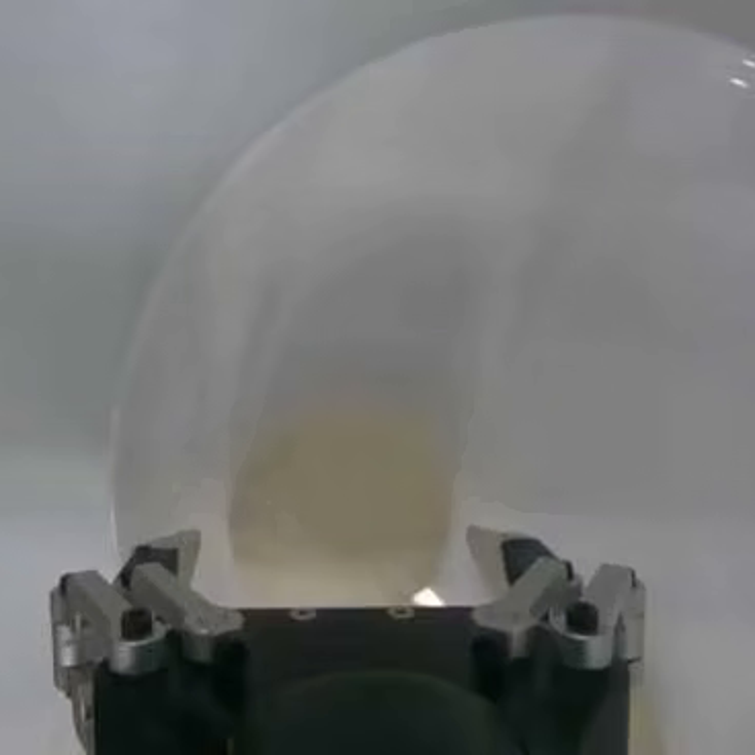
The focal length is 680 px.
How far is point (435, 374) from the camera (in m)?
0.247
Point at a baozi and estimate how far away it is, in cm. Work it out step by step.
Pixel: (341, 481)
Opposite edges: (232, 503), (452, 503)
Span in pixels = 452 - 232 = 220 px
True span ~ 8.1 cm
Depth = focal length * true span / span in pixels = 680 * 8.1 / 220 = 25.0 cm
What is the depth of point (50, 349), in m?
0.255
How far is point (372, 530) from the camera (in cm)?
25.1
